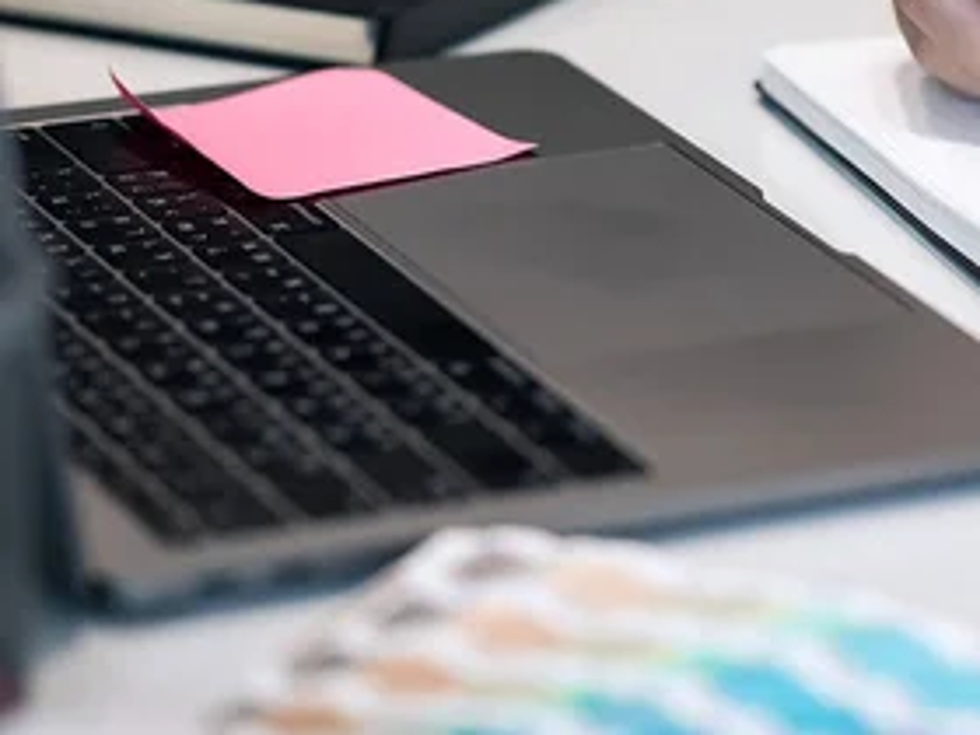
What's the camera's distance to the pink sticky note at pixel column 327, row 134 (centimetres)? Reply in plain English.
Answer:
Seen from the camera, the pink sticky note at pixel column 327, row 134 lies at a depth of 106.3 centimetres.
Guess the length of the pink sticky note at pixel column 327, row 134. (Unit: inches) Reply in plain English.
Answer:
Based on the photo, the length of the pink sticky note at pixel column 327, row 134 is estimated at 3.5 inches.
